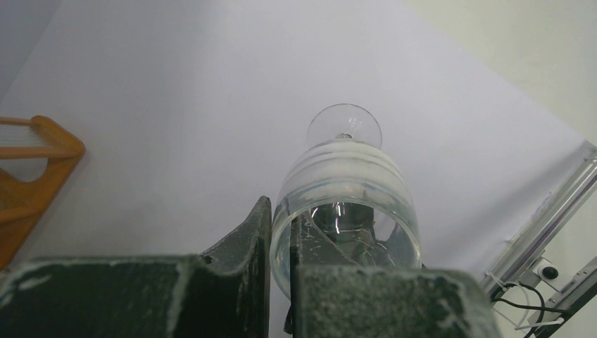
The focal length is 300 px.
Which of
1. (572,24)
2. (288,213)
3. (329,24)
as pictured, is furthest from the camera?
(572,24)

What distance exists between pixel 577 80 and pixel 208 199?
83.4cm

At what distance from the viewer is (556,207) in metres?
0.588

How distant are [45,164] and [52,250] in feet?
0.608

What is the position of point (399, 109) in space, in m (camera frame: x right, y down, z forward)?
(0.197, -0.119, 0.588)

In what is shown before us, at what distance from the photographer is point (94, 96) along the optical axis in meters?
0.586

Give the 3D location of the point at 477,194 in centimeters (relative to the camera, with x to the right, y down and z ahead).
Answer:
(35.9, 4.7, 60.2)

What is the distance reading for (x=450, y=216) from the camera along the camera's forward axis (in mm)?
606

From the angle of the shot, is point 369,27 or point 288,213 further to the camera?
point 369,27

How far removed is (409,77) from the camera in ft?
1.912

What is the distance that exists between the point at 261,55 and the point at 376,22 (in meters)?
0.228

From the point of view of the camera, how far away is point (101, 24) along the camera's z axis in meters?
0.572

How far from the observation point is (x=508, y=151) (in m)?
0.594

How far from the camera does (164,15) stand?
57.0 cm

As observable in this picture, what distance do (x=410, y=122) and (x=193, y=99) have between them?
16.70 inches

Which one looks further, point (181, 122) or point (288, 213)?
point (181, 122)

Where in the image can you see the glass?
[346, 190]

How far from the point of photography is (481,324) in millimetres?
30
